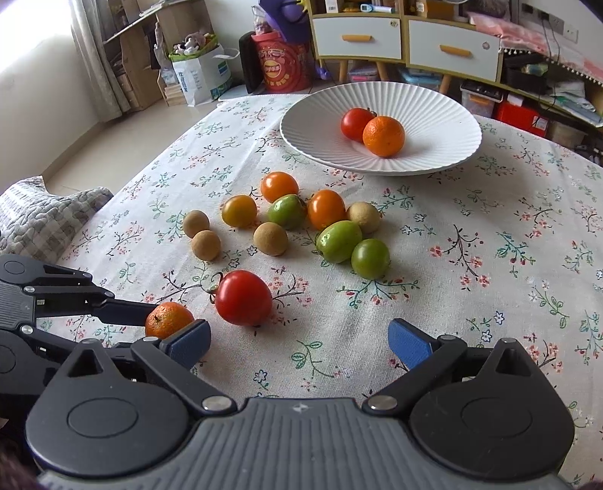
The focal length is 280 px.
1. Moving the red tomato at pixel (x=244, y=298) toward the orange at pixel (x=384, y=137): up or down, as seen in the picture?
Up
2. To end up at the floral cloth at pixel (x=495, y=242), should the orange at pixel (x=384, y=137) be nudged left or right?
Right
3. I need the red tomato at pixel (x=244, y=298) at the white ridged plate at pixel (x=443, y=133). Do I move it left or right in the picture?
Right
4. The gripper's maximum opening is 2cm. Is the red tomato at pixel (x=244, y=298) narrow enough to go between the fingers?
No
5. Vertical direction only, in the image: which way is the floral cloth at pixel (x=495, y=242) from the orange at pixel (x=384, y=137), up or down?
Down
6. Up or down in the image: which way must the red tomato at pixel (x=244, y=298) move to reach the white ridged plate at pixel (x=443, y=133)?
Up
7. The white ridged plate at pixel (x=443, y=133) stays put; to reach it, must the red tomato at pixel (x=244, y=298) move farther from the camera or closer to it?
Farther
